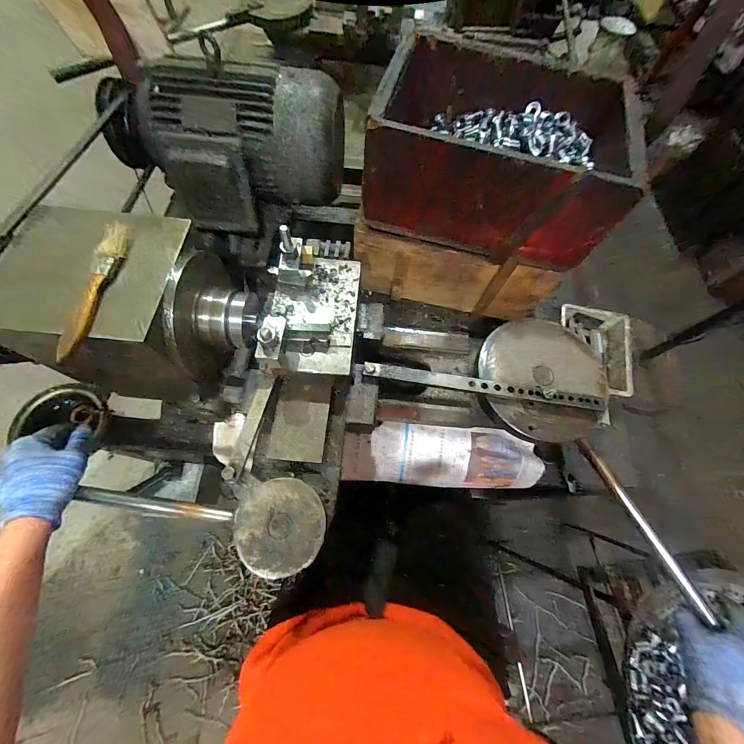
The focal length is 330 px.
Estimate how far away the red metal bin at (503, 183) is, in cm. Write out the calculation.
Endpoints: (366, 120), (645, 188)
Actual size: about 43.5 cm
Apparent size = sqrt((645 - 366)^2 + (188 - 120)^2) = 287 px
Distance from the camera = focal length * actual size / apparent size = 330 * 43.5 / 287 = 50.0 cm
